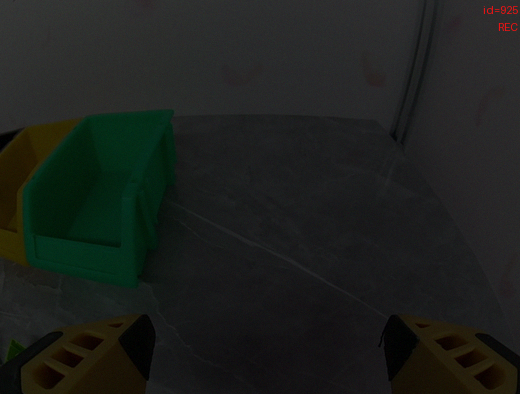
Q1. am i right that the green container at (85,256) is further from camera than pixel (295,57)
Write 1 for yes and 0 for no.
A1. 0

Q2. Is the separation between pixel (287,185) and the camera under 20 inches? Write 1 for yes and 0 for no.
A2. 1

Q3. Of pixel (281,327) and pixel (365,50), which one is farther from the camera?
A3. Pixel (365,50)

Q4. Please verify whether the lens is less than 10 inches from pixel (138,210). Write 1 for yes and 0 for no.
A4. 1

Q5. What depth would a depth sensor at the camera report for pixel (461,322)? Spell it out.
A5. Seven inches

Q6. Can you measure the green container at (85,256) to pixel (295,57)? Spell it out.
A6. Fifteen inches

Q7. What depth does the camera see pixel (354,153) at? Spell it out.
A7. Fifteen inches

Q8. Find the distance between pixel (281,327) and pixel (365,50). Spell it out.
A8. Seventeen inches

